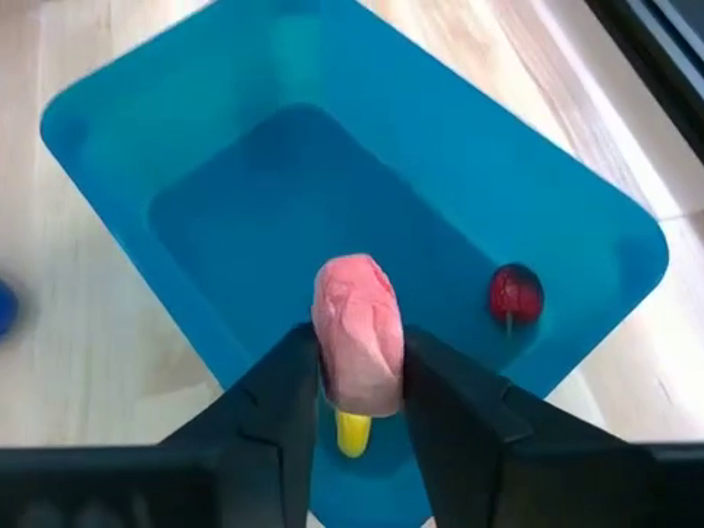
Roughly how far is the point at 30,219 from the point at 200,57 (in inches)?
4.62

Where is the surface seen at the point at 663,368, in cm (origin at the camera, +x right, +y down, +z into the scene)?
(12.1, 4.1, 19.2)

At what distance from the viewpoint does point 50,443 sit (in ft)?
0.594

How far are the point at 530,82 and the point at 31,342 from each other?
27.1cm

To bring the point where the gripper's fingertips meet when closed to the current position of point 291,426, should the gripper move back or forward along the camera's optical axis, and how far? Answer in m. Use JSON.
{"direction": "back", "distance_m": 0.042}

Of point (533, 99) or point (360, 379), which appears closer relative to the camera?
point (360, 379)

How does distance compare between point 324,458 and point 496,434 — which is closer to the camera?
point 496,434

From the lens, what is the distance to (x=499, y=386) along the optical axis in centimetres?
7.6

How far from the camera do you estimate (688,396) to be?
0.188 metres

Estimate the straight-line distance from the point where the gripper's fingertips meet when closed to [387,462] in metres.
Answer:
0.090

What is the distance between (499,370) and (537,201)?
0.067 meters

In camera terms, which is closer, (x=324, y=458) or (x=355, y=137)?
(x=324, y=458)

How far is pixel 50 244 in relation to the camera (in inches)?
8.60

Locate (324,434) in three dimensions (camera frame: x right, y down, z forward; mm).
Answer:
(-11, 65, 183)

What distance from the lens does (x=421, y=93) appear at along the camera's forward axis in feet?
0.613

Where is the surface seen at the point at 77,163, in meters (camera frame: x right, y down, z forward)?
(-0.103, -0.038, 0.173)

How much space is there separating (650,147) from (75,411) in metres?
0.284

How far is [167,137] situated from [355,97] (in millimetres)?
88

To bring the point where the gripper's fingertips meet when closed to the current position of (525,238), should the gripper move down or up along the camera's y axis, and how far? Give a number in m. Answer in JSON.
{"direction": "up", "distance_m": 0.028}

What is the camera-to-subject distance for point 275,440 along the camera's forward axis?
0.194 feet

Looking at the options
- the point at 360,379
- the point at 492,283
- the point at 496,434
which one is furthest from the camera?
the point at 492,283

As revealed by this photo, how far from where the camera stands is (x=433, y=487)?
86 mm

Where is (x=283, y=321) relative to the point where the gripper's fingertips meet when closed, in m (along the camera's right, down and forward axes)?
(-0.033, 0.006, 0.092)

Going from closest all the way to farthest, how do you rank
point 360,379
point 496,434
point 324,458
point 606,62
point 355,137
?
point 496,434 → point 360,379 → point 324,458 → point 355,137 → point 606,62

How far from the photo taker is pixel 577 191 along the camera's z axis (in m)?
0.157

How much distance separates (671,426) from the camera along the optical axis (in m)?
0.184
